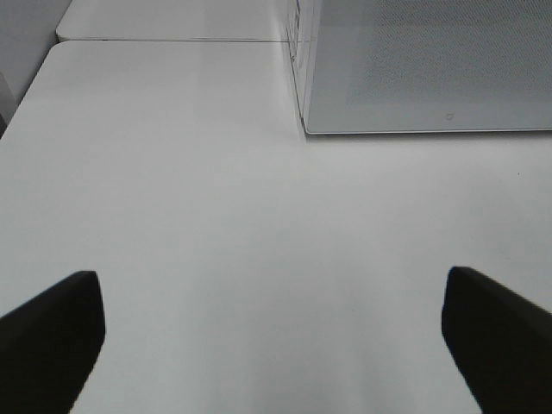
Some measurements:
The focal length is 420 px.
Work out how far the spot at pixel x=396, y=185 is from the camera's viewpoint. 47.2 centimeters
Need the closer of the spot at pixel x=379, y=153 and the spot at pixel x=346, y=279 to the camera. the spot at pixel x=346, y=279
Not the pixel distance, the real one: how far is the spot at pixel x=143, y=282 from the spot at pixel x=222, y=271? 7.0 centimeters
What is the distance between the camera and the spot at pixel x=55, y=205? 43.9 centimeters
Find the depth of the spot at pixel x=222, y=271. 39.3 centimeters
